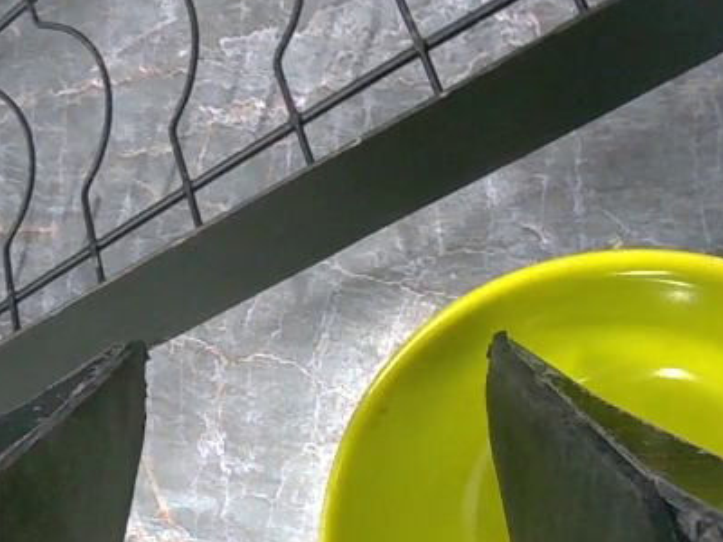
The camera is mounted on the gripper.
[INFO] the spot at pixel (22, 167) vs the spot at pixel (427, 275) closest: The spot at pixel (427, 275)
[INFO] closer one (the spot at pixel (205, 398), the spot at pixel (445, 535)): The spot at pixel (445, 535)
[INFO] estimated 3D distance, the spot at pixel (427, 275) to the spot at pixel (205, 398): 7.6 cm
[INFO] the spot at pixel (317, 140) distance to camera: 22.0 cm
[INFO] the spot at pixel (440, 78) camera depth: 20.7 cm
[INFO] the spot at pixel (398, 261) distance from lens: 20.6 cm
